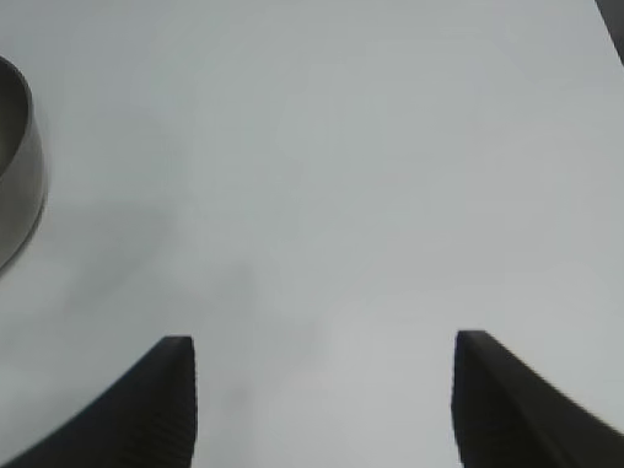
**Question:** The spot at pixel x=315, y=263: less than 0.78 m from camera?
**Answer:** yes

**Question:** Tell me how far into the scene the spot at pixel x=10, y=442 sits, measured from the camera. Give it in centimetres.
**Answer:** 31.7 cm

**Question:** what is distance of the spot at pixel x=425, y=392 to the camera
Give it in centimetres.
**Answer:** 31.8 cm

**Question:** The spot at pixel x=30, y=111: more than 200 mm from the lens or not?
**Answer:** yes

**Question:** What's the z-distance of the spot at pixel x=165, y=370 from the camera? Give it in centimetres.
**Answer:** 10.2 cm

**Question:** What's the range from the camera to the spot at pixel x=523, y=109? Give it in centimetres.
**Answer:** 44.1 cm

